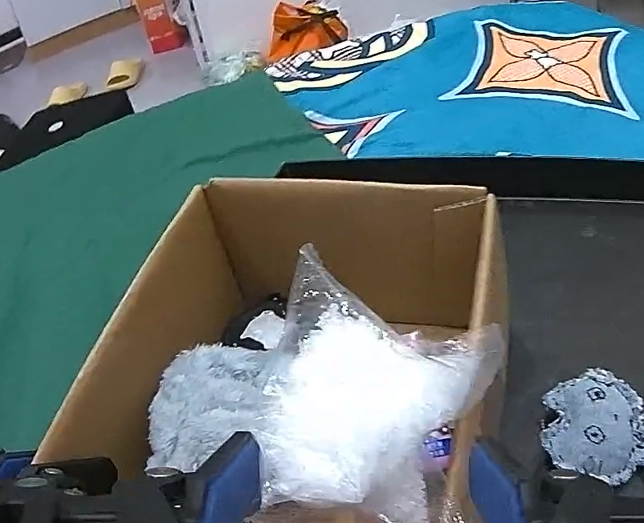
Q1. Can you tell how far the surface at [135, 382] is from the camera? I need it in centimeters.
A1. 24.6

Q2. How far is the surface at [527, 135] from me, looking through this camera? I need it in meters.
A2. 0.466

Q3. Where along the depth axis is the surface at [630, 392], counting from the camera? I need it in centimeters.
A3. 26.0

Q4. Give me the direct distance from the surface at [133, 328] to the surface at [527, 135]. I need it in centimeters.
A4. 35.7

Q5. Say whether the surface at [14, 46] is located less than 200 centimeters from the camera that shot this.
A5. Nope.

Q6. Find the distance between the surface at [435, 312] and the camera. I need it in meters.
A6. 0.312

